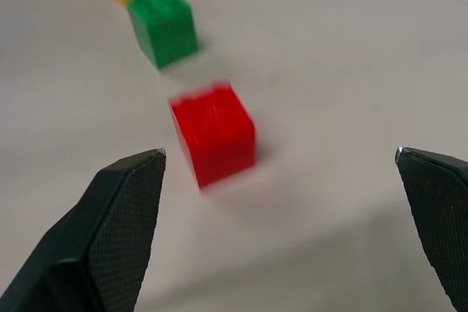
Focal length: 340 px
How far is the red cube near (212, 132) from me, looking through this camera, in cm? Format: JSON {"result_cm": 15.1}
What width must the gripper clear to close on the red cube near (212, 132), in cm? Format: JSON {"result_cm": 3.3}
